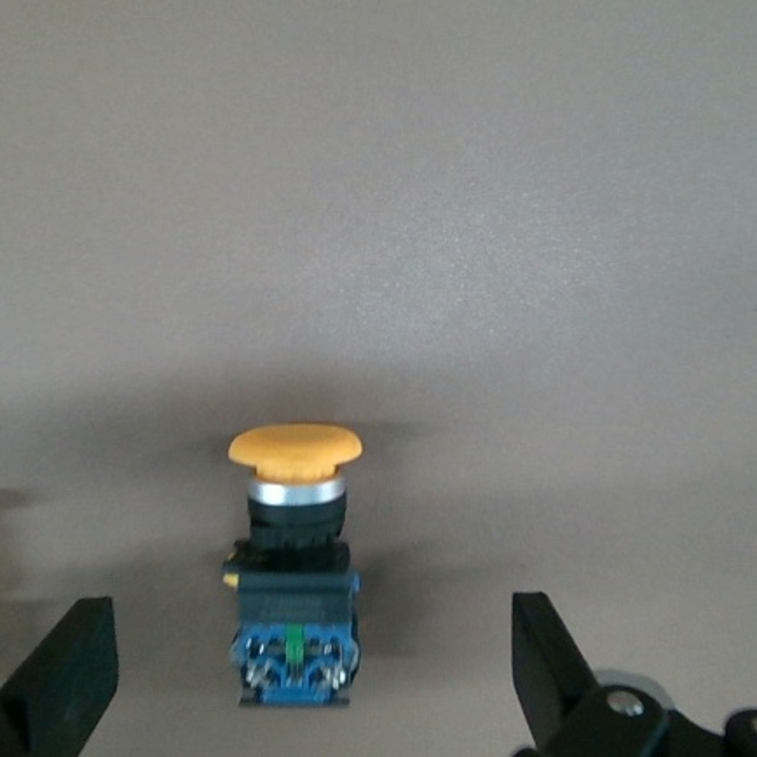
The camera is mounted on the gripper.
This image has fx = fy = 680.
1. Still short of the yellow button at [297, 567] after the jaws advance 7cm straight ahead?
No
